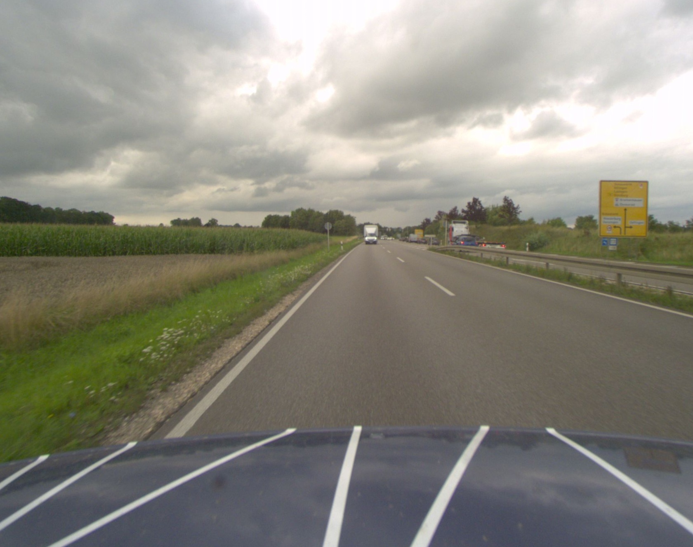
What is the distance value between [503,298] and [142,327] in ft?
27.4

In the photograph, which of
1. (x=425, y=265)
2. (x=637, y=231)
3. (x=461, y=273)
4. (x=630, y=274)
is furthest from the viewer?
(x=637, y=231)

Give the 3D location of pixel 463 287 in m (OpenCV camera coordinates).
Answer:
(3.60, 0.40, 11.38)

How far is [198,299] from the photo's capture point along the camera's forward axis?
11.2 meters

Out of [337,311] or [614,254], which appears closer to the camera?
[337,311]

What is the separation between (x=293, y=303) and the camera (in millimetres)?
9584

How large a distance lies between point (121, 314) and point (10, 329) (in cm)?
236

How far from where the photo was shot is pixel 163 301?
10.0 meters

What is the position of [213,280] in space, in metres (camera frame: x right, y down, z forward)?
(-4.61, 0.22, 13.30)

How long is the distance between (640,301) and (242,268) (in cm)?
1370

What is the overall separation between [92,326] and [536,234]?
1705 inches

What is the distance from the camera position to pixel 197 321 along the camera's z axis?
24.5ft

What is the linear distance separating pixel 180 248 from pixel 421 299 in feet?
70.3

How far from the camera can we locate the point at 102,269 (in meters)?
14.8

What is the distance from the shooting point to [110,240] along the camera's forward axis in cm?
2555

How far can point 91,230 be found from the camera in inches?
1132

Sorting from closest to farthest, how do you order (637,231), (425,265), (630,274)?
(630,274) < (425,265) < (637,231)

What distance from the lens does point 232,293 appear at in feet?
40.4

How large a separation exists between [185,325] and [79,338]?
190 cm

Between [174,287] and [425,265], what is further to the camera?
[425,265]

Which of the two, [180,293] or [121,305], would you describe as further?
[180,293]

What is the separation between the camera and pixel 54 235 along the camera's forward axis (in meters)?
25.7

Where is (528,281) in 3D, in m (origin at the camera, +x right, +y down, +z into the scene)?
(6.24, 0.24, 12.68)
